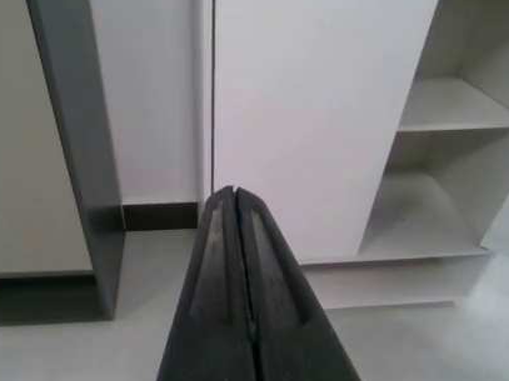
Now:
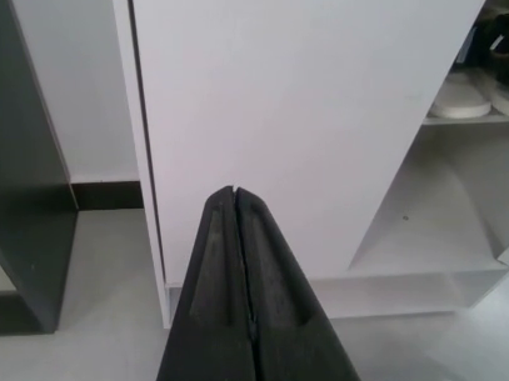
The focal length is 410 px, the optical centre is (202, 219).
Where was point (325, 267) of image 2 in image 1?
[337, 252]
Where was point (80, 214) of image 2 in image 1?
[127, 234]
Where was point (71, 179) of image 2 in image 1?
[123, 201]
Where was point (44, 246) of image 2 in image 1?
[108, 245]
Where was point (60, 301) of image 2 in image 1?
[116, 298]
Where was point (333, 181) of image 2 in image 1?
[341, 168]
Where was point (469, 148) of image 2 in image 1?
[447, 164]
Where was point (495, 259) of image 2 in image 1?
[478, 245]
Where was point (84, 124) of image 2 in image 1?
[139, 154]
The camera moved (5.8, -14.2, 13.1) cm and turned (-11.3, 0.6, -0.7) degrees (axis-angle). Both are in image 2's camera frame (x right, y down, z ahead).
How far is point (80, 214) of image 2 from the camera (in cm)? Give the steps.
Same point in image 1: (127, 234)
Lens distortion: small
With the camera's turn undone = (127, 234) rotated by (11.3, -0.6, 0.7) degrees = (122, 152)
Parallax in y = 152 − 214 = -62 px
Pixels from centre = 152 − 219 = -67 px
Depth = (focal length × move down − pixels from centre × move ahead) / parallax = (410 × (-14.2) − (-67) × 13.1) / (-62) = (-5822 − (-877.7)) / (-62) = -4944.3 / (-62) = 79.7 cm
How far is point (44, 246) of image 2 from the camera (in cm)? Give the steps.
Same point in image 1: (108, 245)
Lens distortion: small
With the camera's turn undone = (108, 245) rotated by (11.3, -0.6, 0.7) degrees = (103, 163)
Parallax in y = 163 − 246 = -83 px
Pixels from centre = 163 − 219 = -56 px
Depth = (focal length × move down − pixels from centre × move ahead) / parallax = (410 × (-14.2) − (-56) × 13.1) / (-83) = (-5822 − (-733.6)) / (-83) = -5088.4 / (-83) = 61.3 cm
